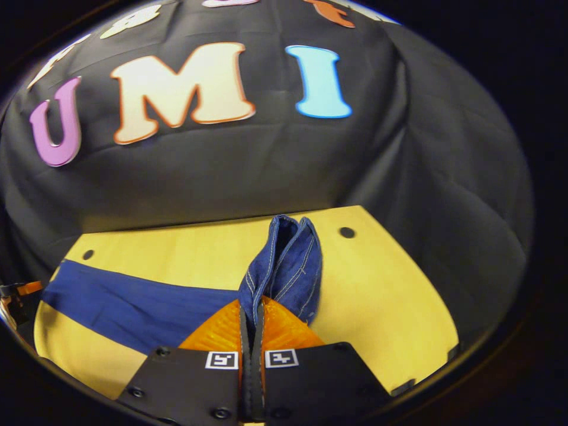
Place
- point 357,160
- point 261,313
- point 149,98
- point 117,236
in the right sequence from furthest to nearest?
point 357,160 → point 117,236 → point 149,98 → point 261,313

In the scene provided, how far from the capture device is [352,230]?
22.07 inches

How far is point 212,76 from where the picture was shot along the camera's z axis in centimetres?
31.8

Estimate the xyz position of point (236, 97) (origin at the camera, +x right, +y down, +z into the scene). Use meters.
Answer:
(-0.099, -0.322, 0.372)

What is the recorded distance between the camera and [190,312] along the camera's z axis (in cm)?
26.2

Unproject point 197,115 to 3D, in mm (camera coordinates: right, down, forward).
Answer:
(-197, -271, 367)

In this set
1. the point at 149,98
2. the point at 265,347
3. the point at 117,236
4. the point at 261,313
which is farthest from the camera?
the point at 117,236

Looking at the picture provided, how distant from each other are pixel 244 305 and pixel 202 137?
438mm

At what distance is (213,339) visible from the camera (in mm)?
73

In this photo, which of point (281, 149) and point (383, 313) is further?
point (281, 149)

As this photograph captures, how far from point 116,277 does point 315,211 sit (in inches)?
24.89

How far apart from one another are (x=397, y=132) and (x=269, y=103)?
549 mm

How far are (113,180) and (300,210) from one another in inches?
23.53

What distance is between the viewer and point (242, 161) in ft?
1.557

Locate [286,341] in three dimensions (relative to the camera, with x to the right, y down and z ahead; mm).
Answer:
(5, 75, 78)

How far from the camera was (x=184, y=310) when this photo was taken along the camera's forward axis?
262 millimetres

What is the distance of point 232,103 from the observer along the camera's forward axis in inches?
14.91

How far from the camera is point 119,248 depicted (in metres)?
0.388

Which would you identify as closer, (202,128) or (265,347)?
(265,347)

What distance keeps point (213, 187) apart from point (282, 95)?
1.120 feet

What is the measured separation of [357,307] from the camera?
32.3 centimetres

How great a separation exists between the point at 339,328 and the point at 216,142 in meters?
0.537

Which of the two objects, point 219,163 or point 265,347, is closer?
point 265,347
